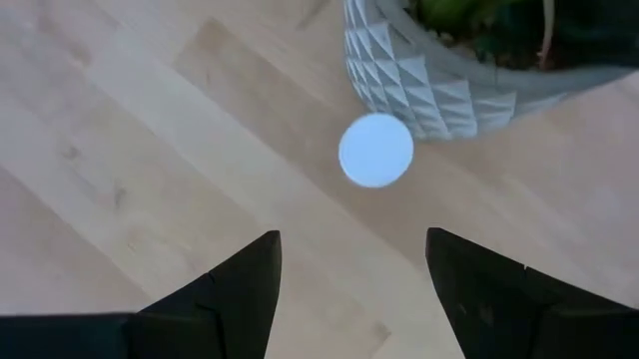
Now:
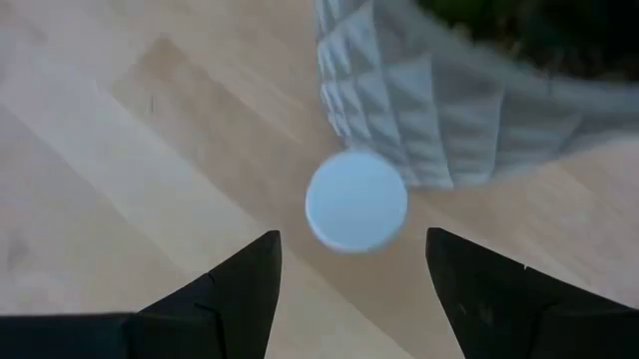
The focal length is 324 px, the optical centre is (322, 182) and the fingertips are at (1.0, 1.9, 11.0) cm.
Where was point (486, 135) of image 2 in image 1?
[464, 103]
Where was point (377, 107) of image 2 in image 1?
[392, 82]
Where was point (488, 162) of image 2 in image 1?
[471, 120]
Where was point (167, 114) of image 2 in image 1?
[220, 84]
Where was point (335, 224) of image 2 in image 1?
[361, 170]
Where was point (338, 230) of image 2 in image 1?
[363, 175]
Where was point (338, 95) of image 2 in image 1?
[362, 69]
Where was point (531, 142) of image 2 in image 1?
[493, 108]
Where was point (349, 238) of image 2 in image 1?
[371, 180]
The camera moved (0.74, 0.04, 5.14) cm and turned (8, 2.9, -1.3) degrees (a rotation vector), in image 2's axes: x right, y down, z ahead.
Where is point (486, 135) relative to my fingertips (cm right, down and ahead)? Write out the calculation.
In image 1: (464, 103)
Lens distortion: small
Without the rotation = (464, 103) rotated by (-8, -2.9, 1.3) degrees = (443, 154)
Parallax in x = 443 - 486 = -43 px
Pixels from centre = 443 - 322 = 121 px
Depth = (focal length * move right - pixels from centre * move ahead) / parallax = (324 * 0.74 - 121 * 5.14) / (-43) = (239.76 - 621.94) / (-43) = -382.18 / (-43) = 8.9 cm
Right of the camera = (x - centre x) * depth / focal length = (486 - 322) * 8.9 / 324 = 4.5 cm
Down from the camera = (y - centre y) * depth / focal length = (135 - 182) * 8.9 / 324 = -1.3 cm
From the fingertips = (right, down, depth) - fingertips = (4.5, -1.3, 8.9) - (1.0, 1.9, 11.0) = (3.5, -3.2, -2.1) cm
Would closing now pinch that exact spot? no
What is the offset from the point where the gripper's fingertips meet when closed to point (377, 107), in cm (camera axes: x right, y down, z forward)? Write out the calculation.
In image 1: (392, 82)
Lens distortion: small
Without the rotation = (392, 82) rotated by (-8, -2.9, 1.3) degrees = (375, 132)
Parallax in y = 132 - 107 = 25 px
Pixels from centre = 132 - 182 = -50 px
Depth = (focal length * move down - pixels from centre * move ahead) / parallax = (324 * 0.04 - (-50) * 5.14) / 25 = (12.96 - (-257)) / 25 = 269.96 / 25 = 10.8 cm
Right of the camera = (x - centre x) * depth / focal length = (377 - 322) * 10.8 / 324 = 1.8 cm
Down from the camera = (y - centre y) * depth / focal length = (107 - 182) * 10.8 / 324 = -2.5 cm
From the fingertips = (right, down, depth) - fingertips = (1.8, -2.5, 10.8) - (1.0, 1.9, 11.0) = (0.8, -4.4, -0.2) cm
Would closing now pinch that exact spot? no
